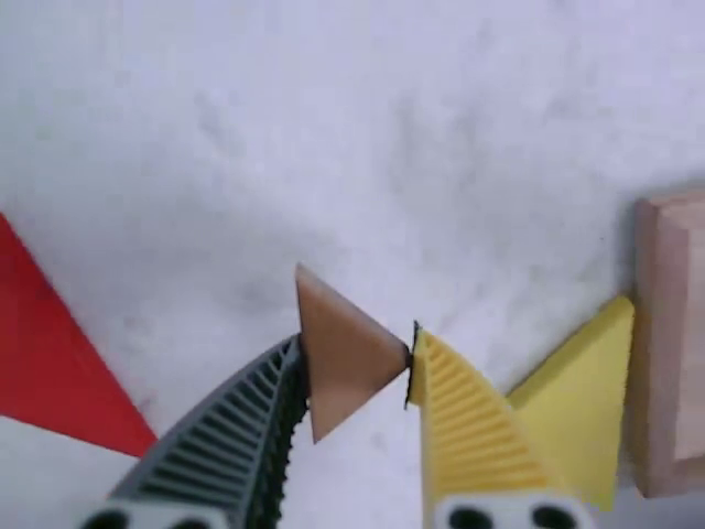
In this picture, how far from the camera is the wooden tray @ (x=672, y=331)? Measure in inches.
6.1 in
Let me know the depth of the table @ (x=364, y=131). Measure in inches.
5.0 in
In the actual world, the wooden tray @ (x=672, y=331) is how far from the table @ (x=364, y=131)? Measure in inches.
4.5 in
Length of the straight line joining the brown triangle @ (x=336, y=353) and the red triangle @ (x=50, y=353)? Measure in inches.
3.9 in
What depth does the camera see the red triangle @ (x=50, y=353) at? Measure in inches.
6.0 in
Where along the depth axis is the yellow triangle @ (x=577, y=386), counting from the camera? Measure in inches.
6.3 in
Which one is deeper in the image, the brown triangle @ (x=336, y=353) or pixel (x=317, y=466)?
pixel (x=317, y=466)
Pixel (x=483, y=254) — depth? Measure in inches.
5.7 in
